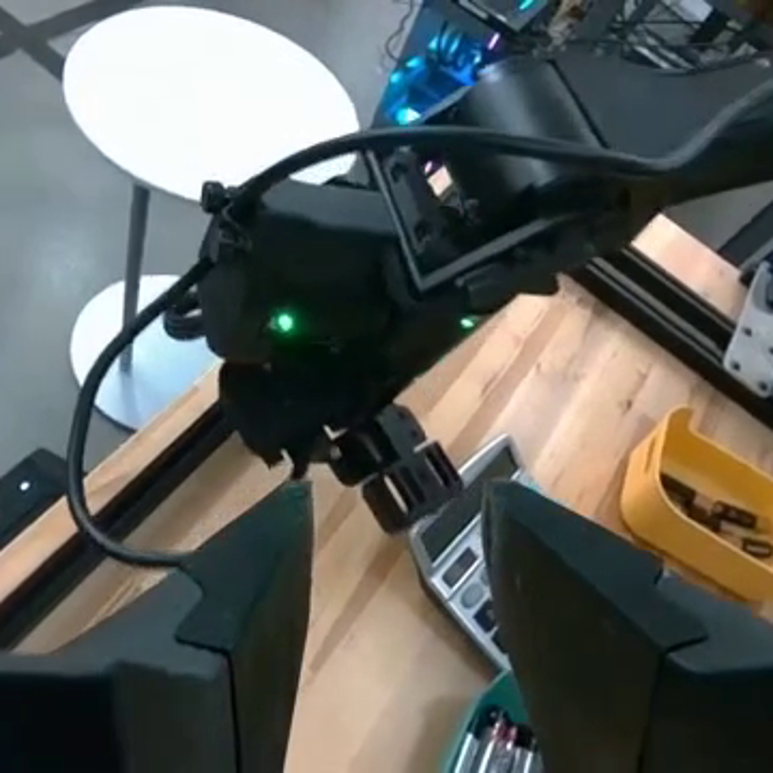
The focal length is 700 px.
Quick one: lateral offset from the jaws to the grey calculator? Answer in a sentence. Seen from the wrist camera, the grey calculator is offset from the fingertips by 5.5 cm right.
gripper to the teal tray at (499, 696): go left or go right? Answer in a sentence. Aligning the TCP with the teal tray requires a shift to the right.
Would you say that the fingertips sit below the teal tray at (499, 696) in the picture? No.
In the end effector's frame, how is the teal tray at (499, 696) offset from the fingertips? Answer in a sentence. Using the gripper's own axes, the move from the fingertips to the teal tray at (499, 696) is 8.2 cm right, 26.0 cm down and 23.5 cm forward.
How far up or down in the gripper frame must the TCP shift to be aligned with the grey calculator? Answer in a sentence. In the tool frame, the up-or-down offset from the tool line to the grey calculator is 18.4 cm down.
